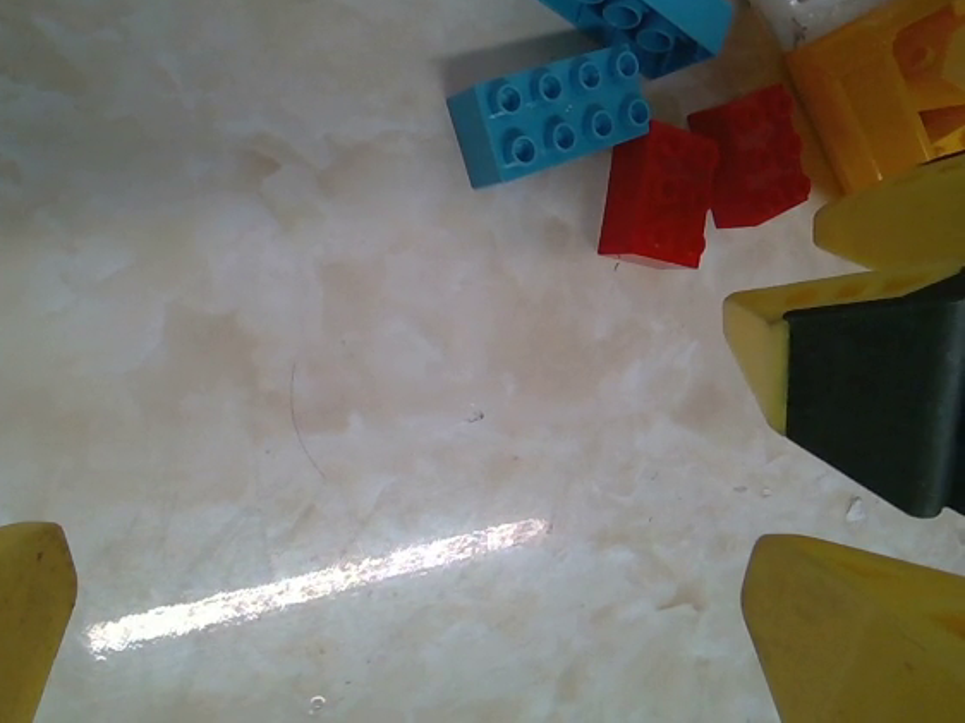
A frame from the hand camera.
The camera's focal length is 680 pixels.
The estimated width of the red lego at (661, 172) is 36 millimetres.
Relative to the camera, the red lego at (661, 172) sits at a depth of 238 millimetres.
